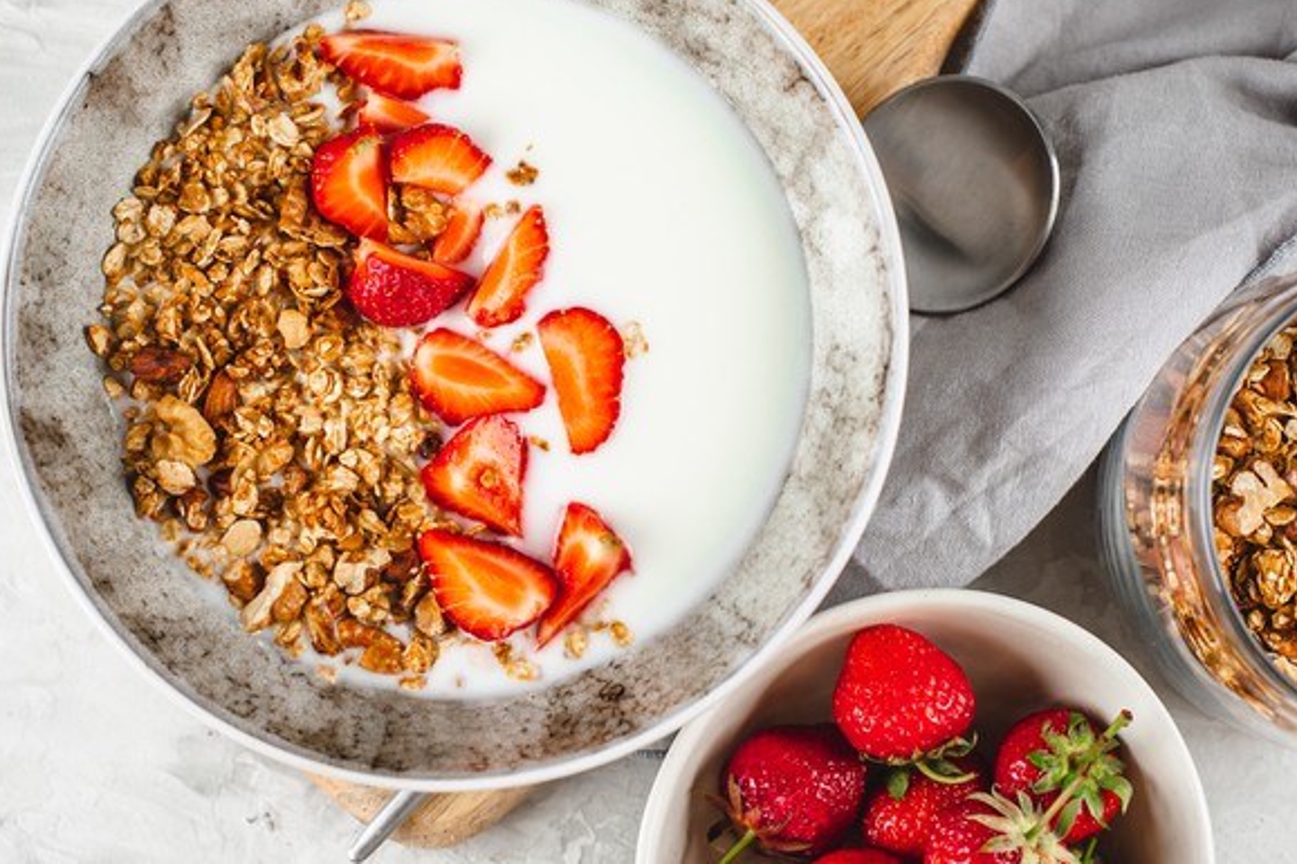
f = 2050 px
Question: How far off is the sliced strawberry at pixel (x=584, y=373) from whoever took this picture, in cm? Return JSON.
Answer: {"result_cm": 44.5}

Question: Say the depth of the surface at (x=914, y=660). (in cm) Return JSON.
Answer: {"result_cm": 43.3}

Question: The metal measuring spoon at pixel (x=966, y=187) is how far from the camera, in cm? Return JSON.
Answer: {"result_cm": 47.3}

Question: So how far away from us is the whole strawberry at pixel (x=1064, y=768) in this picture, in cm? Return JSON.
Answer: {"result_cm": 42.0}

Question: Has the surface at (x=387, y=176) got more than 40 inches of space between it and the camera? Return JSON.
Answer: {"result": false}

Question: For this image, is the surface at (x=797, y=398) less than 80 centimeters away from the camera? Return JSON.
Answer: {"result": true}

